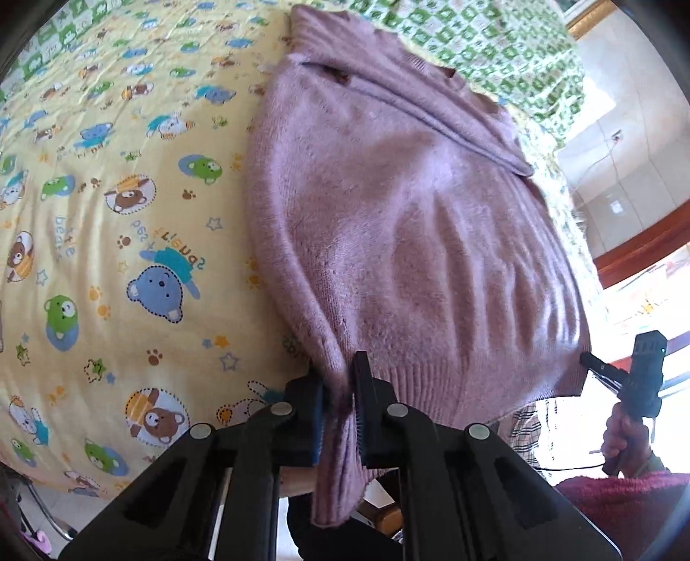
Locate a bed and estimate the distance from the camera (millimeters). Don't guess: give "not visible" if it isn't shown. Answer: (x=130, y=216), 101 mm
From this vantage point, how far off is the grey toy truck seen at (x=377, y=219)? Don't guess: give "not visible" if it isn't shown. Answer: not visible
